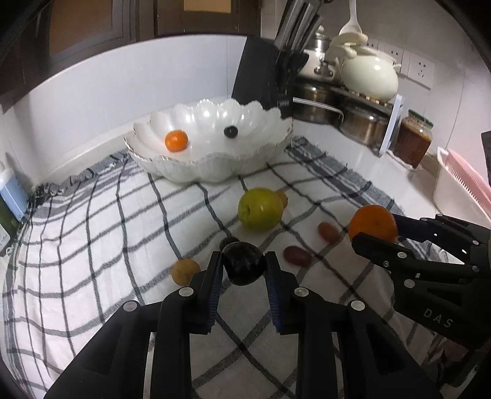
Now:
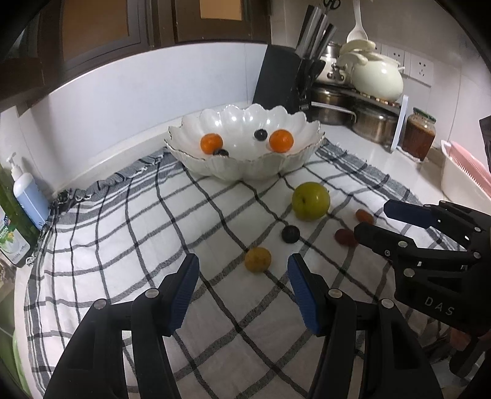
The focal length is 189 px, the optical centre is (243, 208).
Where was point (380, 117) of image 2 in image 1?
[371, 118]
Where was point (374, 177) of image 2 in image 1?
[353, 184]
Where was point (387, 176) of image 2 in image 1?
[369, 182]
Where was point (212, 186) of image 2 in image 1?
[166, 187]
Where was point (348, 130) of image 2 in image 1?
[335, 130]
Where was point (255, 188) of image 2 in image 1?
[207, 191]
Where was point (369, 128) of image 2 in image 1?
[357, 129]
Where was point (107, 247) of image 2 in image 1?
[67, 243]
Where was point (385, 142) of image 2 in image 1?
[374, 145]
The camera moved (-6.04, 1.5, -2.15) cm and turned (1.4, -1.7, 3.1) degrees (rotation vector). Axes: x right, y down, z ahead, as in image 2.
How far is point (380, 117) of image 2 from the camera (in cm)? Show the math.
In image 1: (371, 118)
Lens distortion: too large to triangulate
Depth by eye ≈ 36.2 cm
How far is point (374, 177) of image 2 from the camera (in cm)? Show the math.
In image 1: (353, 184)
Lens distortion: too large to triangulate
Depth by eye ≈ 29.4 cm
